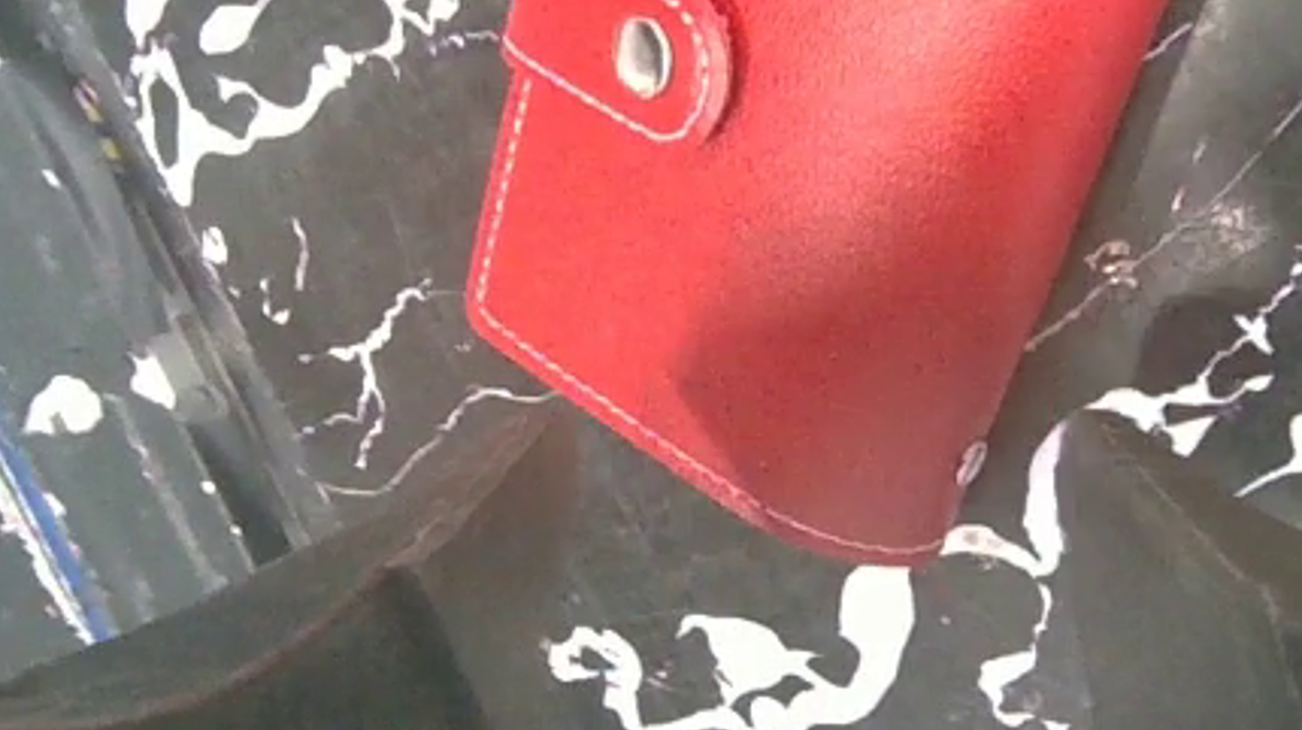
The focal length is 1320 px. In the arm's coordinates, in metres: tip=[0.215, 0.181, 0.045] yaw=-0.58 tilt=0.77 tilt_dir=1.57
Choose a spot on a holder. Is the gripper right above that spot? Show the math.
Holder: at (849, 43)
Where the gripper would land: (857, 406)
Gap right in the picture ≈ 0.000 m
Gap up in the picture ≈ 0.043 m
Picture right, in the arm's axes = (cos(yaw), sin(yaw)) = (cos(-0.58), sin(-0.58)) = (0.836, -0.548)
Picture up, in the arm's axes = (-sin(yaw), cos(yaw)) = (0.548, 0.836)
Move = gap right × picture right + gap up × picture up = 0.000 × (0.836, -0.548) + 0.043 × (0.548, 0.836) = (0.024, 0.036) m
Goal = tip + move = (0.215, 0.181) + (0.024, 0.036) = (0.239, 0.217) m
Length of the move = √(0.024² + 0.036²) = 0.043 m
Lined up (within 0.02 m)? 0.043 ≥ 0.02, so no
